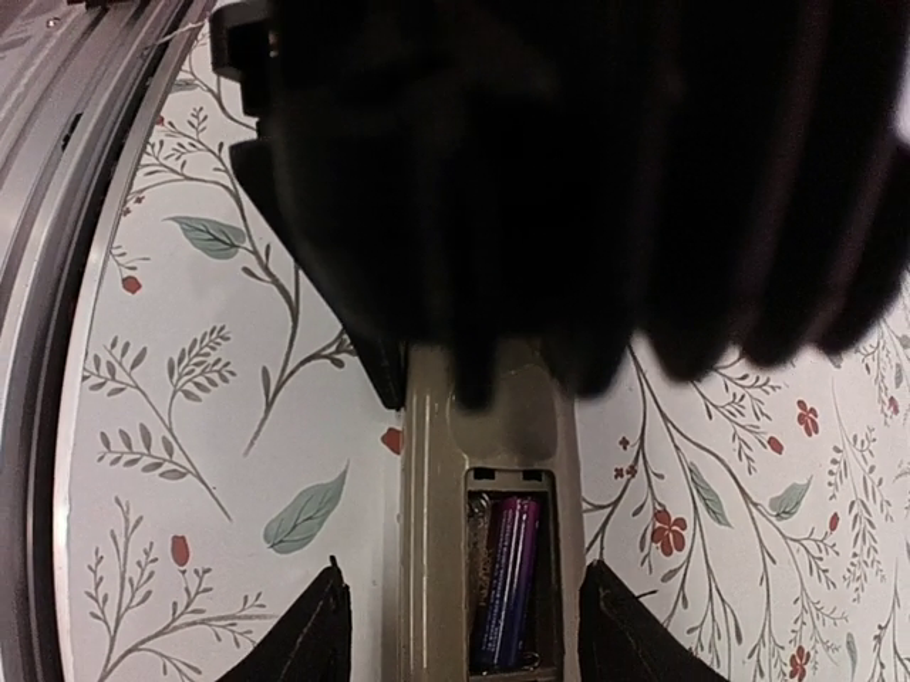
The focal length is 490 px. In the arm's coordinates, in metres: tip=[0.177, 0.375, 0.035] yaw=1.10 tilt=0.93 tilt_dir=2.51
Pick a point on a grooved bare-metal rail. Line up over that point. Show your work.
Grooved bare-metal rail: at (50, 171)
Going straight down, the gripper lands at: (457, 584)
Gap right in the picture ≈ -0.171 m
Gap up in the picture ≈ 0.137 m
Picture right, in the arm's axes = (cos(yaw), sin(yaw)) = (cos(1.10), sin(1.10)) = (0.454, 0.891)
Picture up, in the arm's axes = (-sin(yaw), cos(yaw)) = (-0.891, 0.454)
Move = gap right × picture right + gap up × picture up = -0.171 × (0.454, 0.891) + 0.137 × (-0.891, 0.454) = (-0.200, -0.090) m
Goal = tip + move = (0.177, 0.375) + (-0.200, -0.090) = (-0.023, 0.285) m
Length of the move = √((-0.200)² + (-0.090)²) = 0.219 m
Lined up already (within 0.02 m)? 0.219 ≥ 0.02, so no
